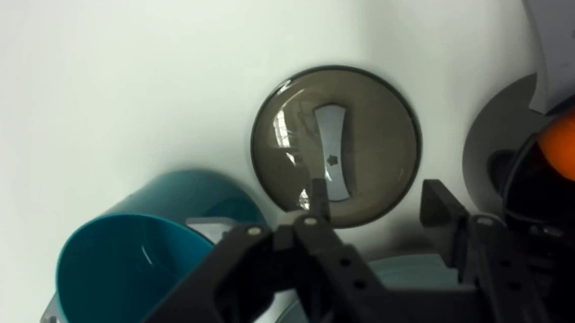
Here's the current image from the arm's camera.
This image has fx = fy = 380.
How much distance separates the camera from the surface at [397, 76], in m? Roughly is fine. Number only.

0.23

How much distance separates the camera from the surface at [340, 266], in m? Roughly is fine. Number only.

0.10

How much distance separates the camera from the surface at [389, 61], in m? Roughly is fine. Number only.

0.23

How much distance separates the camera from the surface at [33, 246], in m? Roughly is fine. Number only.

0.32

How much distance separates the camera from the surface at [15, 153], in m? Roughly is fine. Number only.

0.29

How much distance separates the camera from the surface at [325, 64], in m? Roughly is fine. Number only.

0.24

